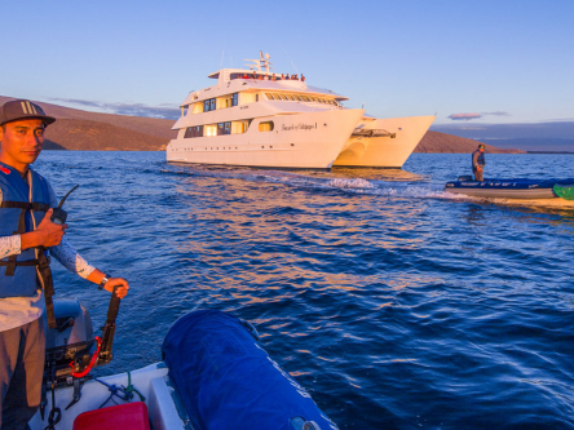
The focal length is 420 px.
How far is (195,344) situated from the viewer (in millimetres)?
2672

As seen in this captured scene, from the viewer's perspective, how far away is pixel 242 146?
27.0 metres

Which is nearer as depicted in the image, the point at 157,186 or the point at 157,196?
the point at 157,196

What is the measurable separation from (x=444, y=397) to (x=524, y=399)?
0.65m

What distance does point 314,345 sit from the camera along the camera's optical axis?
4553 mm

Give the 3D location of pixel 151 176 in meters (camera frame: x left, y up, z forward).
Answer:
(8.88, 2.59, 26.93)

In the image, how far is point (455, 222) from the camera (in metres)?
12.0

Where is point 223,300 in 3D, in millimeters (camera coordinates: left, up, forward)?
(880, -1142, 5762)

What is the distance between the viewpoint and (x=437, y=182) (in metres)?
23.4

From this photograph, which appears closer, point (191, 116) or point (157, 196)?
point (157, 196)

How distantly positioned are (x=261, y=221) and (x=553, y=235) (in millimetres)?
7253

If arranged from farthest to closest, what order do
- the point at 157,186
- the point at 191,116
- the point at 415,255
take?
the point at 191,116, the point at 157,186, the point at 415,255

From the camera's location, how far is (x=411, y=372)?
407 centimetres

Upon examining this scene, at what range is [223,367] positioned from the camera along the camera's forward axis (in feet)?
7.86

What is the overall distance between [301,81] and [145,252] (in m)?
22.8

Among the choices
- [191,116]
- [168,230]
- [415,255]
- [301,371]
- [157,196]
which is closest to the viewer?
[301,371]

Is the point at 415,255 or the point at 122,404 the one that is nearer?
the point at 122,404

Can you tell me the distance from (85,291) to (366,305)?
3924 millimetres

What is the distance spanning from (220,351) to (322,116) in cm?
2035

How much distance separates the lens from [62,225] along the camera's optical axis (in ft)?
6.13

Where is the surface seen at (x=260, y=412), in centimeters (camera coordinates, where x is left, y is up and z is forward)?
(13, -92, 205)

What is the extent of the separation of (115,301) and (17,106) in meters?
1.07

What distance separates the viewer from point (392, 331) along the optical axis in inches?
195
